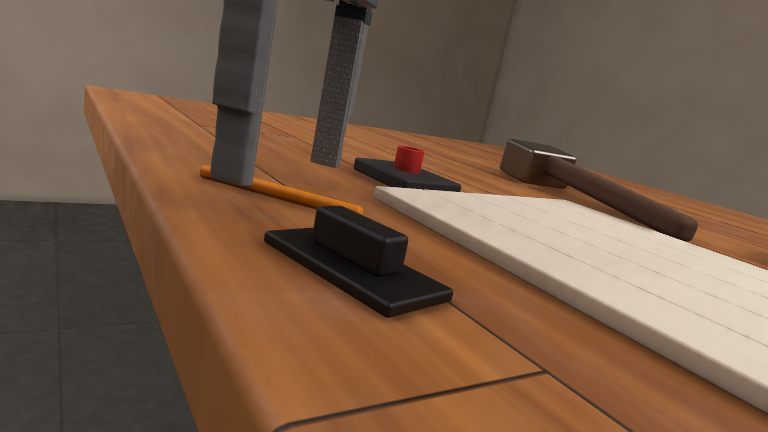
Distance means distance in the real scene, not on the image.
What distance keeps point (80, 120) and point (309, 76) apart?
130.4 cm

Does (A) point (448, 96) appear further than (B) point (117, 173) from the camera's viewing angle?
Yes

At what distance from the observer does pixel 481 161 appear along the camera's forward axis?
0.90 meters

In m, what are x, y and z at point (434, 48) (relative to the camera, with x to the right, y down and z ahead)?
(0.360, -1.193, 3.664)

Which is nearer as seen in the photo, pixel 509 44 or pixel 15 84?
pixel 15 84

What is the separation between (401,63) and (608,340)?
11.507 ft

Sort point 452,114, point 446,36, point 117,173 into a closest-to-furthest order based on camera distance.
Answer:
point 117,173
point 446,36
point 452,114

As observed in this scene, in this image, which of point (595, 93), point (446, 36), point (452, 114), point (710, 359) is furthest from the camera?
point (452, 114)

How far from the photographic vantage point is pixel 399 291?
0.23 meters

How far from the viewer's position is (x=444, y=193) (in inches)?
18.02

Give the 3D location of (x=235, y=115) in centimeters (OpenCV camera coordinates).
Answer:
(-8.5, -5.8, 29.5)

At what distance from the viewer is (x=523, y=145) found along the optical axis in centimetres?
72.5

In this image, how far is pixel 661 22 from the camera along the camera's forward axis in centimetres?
298.1

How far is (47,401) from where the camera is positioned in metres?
1.29

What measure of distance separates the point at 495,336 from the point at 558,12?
386.0 centimetres

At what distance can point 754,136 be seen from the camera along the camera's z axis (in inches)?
101.26

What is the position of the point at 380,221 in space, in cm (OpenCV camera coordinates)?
(-0.2, 0.4, 36.3)

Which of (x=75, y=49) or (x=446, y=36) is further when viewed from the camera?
(x=446, y=36)

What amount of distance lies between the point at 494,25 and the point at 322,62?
144.5cm

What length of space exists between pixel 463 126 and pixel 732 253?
359.8 cm

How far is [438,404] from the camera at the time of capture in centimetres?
16.0

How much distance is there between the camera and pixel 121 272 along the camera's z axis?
6.814 ft

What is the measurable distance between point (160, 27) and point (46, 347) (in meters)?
1.86
